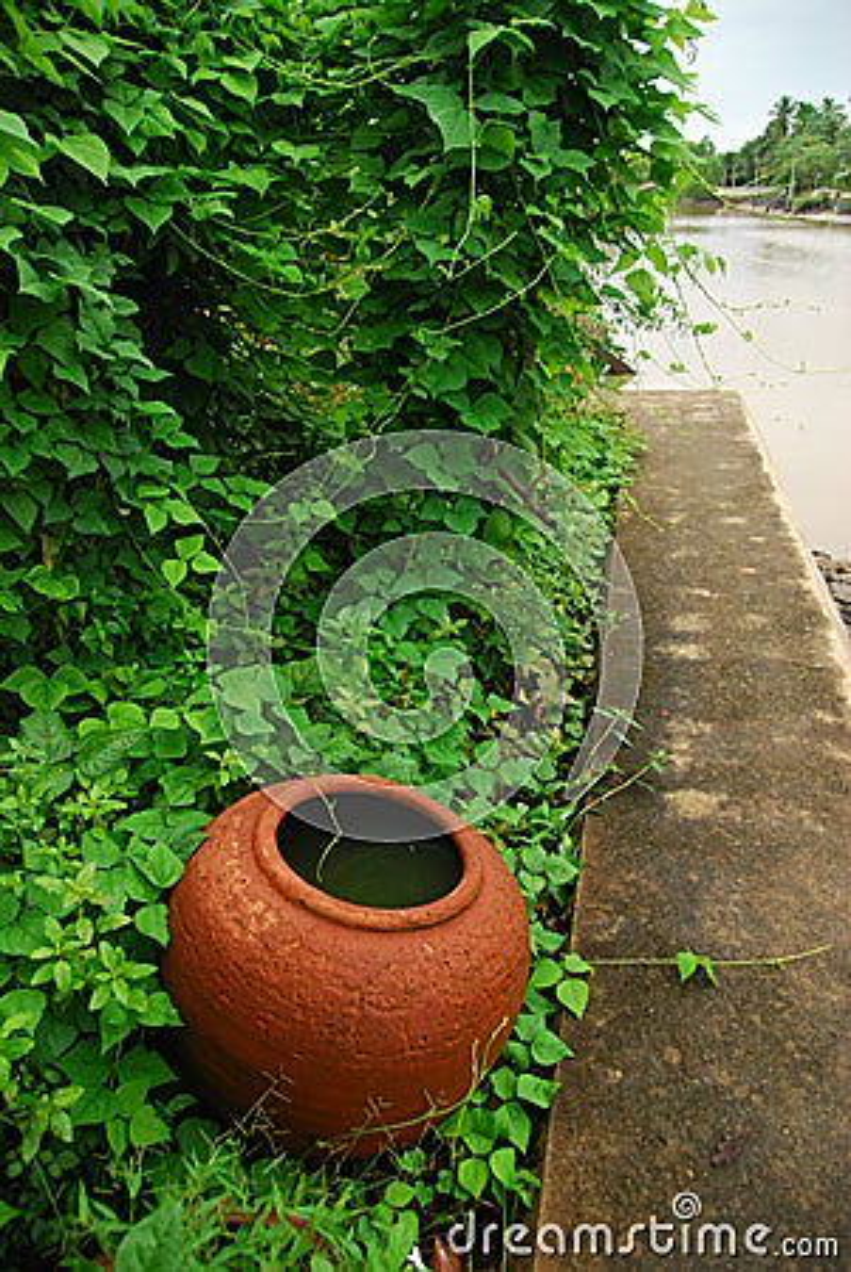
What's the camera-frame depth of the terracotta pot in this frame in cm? 184
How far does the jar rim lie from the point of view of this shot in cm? 188
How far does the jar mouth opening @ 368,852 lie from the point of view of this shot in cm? 205
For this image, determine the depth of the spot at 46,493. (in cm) 232
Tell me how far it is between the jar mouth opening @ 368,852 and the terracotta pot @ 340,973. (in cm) 25
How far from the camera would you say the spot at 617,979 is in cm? 232
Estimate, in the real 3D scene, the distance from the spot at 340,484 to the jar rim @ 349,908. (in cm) 126
